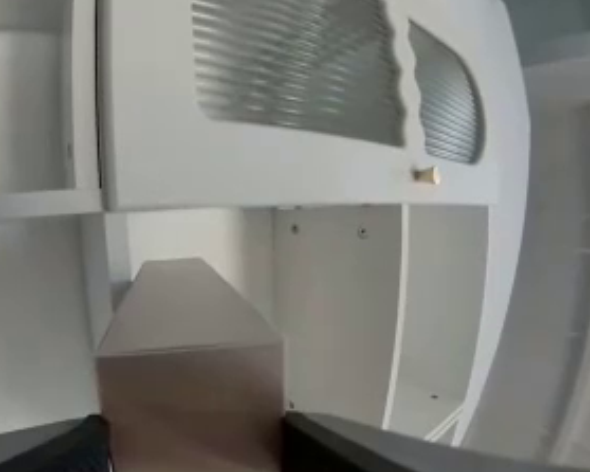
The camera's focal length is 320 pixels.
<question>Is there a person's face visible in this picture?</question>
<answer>No, there is no face visible in this picture.</answer>
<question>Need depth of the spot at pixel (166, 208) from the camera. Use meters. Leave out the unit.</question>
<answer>0.19</answer>
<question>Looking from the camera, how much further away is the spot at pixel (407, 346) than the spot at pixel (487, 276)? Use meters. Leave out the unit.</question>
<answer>0.12</answer>
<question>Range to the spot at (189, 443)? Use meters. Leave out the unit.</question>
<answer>0.08</answer>
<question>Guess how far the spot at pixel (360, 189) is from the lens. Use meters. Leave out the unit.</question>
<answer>0.31</answer>
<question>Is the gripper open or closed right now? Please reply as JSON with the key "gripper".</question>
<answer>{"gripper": "open"}</answer>
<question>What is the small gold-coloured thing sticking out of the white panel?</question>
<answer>It is a knob on the white cabinet door.</answer>
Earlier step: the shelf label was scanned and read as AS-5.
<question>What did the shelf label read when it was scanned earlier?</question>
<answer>It read AS-5.</answer>
